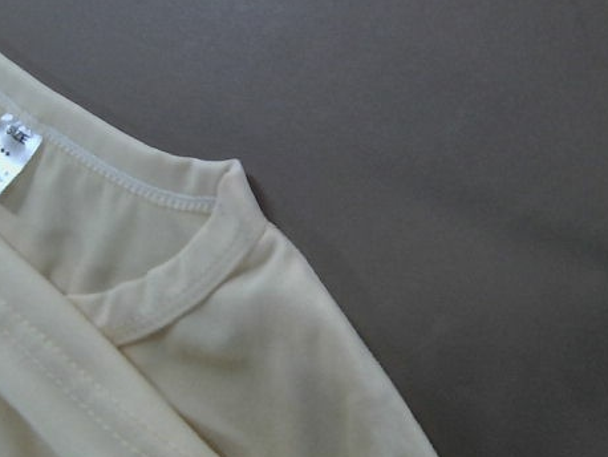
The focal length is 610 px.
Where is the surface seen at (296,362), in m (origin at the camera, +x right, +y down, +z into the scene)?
(-0.002, 0.036, 0.170)

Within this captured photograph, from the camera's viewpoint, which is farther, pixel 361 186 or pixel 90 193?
pixel 90 193

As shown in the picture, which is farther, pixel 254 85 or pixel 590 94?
pixel 254 85

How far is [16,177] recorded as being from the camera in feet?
0.67

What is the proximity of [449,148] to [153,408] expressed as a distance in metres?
0.11

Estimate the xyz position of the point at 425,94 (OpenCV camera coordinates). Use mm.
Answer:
(34, -37, 172)

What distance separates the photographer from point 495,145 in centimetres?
16.5

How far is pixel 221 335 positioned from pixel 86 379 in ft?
0.13

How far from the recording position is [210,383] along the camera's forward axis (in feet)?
0.58

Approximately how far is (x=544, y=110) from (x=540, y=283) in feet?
0.15

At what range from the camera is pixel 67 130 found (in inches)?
7.90

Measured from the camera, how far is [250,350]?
0.17 m

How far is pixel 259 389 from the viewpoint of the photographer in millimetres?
173

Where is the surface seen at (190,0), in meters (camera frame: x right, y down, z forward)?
(-0.037, -0.074, 0.195)

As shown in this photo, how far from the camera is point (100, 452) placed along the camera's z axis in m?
0.17

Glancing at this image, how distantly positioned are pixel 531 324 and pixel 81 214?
13.7cm

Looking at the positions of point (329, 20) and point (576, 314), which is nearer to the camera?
point (576, 314)

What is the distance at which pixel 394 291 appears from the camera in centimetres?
16.8

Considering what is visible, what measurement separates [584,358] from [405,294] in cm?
4.5

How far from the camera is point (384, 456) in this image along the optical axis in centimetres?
16.2

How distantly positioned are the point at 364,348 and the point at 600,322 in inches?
2.28
